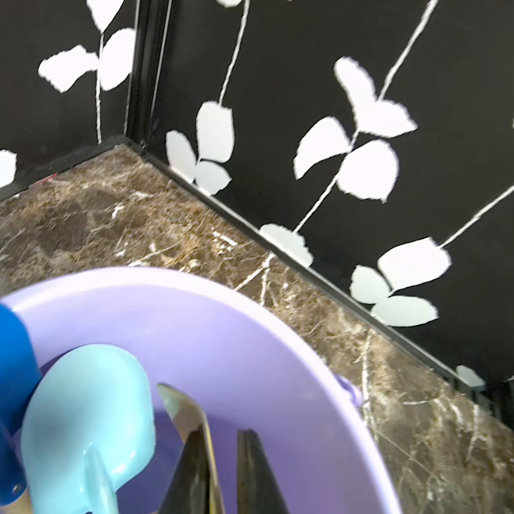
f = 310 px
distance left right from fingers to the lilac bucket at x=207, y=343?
0.9 cm to the left
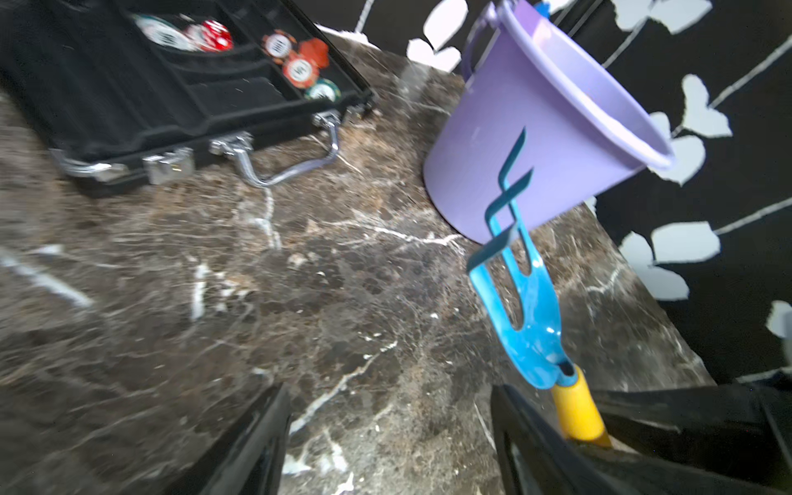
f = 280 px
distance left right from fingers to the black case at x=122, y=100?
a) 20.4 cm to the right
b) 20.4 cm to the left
b
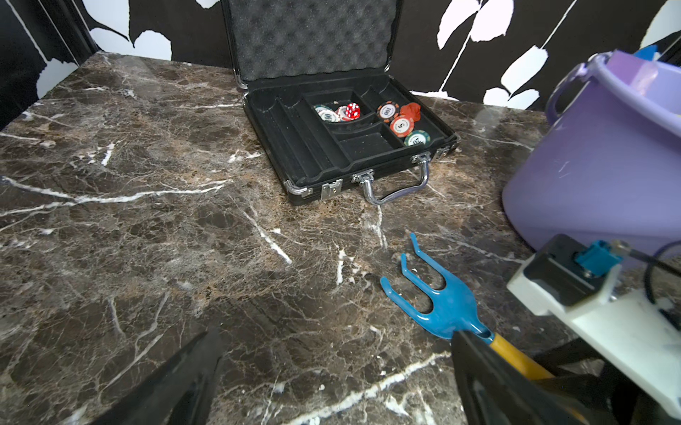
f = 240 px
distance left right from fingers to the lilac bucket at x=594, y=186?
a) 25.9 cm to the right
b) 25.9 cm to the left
a
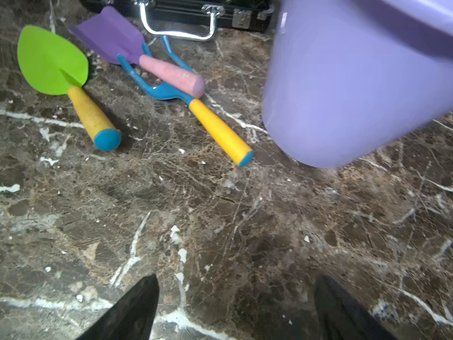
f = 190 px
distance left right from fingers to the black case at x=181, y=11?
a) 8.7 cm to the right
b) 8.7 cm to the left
b
